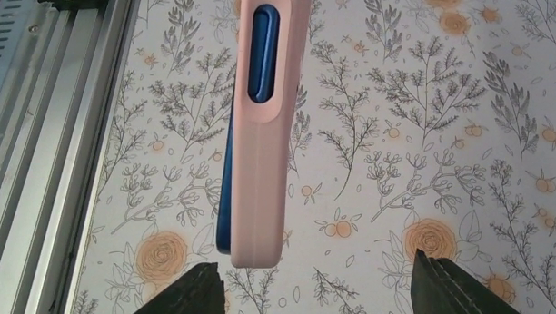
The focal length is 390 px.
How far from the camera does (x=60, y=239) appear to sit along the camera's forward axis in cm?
32.5

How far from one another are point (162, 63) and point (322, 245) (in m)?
0.23

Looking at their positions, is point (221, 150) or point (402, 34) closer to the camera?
point (221, 150)

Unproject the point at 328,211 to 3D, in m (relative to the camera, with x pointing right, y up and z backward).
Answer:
(0.040, -0.043, -0.305)

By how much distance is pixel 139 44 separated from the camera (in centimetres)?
40.2

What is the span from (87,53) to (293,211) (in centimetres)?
26.5

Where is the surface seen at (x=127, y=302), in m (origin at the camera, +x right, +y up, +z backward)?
(-0.109, -0.106, -0.299)

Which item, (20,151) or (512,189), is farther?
(20,151)

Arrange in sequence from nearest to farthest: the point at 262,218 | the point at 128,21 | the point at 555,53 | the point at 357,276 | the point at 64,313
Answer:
1. the point at 262,218
2. the point at 357,276
3. the point at 64,313
4. the point at 555,53
5. the point at 128,21

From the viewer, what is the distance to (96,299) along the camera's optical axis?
30.3 centimetres

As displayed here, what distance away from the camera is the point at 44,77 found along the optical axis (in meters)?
0.39

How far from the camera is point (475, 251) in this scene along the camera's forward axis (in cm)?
27.7

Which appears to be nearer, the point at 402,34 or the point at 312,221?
the point at 312,221

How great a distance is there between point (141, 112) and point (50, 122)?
8.2 cm

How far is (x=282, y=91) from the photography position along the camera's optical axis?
80mm

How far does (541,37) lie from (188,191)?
354 millimetres

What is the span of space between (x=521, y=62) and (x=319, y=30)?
0.635 ft

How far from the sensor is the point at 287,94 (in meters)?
0.08

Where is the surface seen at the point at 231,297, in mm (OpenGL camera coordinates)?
(-33, -101, -290)

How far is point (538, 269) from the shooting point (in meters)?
0.27

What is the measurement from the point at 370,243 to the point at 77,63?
324 mm

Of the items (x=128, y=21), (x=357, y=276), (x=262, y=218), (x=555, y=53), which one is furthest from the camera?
(x=128, y=21)

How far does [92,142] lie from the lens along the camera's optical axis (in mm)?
360
